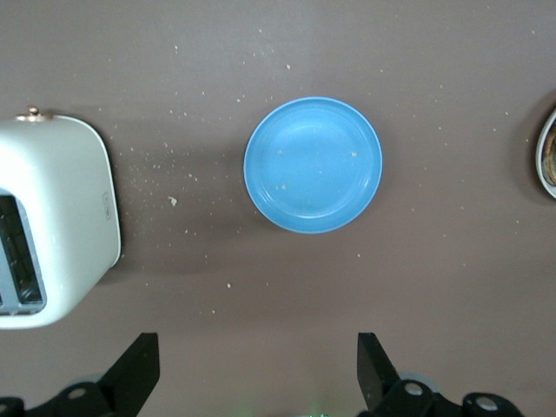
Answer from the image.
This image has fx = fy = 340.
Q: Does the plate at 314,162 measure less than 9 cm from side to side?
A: No
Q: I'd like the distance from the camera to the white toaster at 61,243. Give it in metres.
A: Roughly 0.357 m
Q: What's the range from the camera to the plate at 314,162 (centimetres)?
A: Roughly 49.7 cm
